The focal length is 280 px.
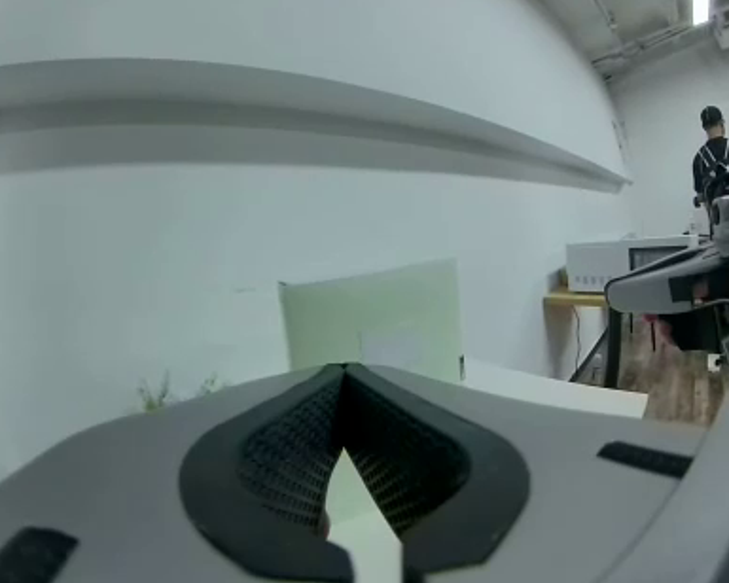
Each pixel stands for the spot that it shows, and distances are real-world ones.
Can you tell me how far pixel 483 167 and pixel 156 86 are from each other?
1156 mm

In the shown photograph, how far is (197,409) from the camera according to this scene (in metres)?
0.08

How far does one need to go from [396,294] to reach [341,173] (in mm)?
495

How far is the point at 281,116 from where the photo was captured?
599 mm

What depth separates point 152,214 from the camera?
476mm

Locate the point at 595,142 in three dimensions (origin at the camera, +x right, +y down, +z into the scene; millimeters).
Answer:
(1803, -1016, 1678)

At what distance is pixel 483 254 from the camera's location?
42.14 inches

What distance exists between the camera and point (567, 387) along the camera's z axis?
0.56 m

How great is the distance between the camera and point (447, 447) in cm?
7.0

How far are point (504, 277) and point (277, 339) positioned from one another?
0.95 m

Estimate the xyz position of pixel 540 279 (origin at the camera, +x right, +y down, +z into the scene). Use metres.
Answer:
(0.897, -0.030, 1.370)

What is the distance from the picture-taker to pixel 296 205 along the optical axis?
64.8 centimetres

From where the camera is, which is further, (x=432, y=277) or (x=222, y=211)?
(x=222, y=211)

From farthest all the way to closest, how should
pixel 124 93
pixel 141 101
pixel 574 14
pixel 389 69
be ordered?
pixel 574 14
pixel 389 69
pixel 141 101
pixel 124 93

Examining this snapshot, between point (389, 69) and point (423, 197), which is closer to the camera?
point (389, 69)

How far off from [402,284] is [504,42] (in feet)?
4.45

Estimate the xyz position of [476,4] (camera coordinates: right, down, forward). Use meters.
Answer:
(0.528, -1.191, 0.806)

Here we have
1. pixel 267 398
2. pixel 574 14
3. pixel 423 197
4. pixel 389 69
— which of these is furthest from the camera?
pixel 574 14

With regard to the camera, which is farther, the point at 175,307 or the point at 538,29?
the point at 538,29

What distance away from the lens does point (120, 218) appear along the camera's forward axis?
0.44 metres

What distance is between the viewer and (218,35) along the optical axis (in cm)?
35.3

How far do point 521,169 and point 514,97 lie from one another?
41.6 centimetres

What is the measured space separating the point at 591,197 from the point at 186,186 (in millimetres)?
2815
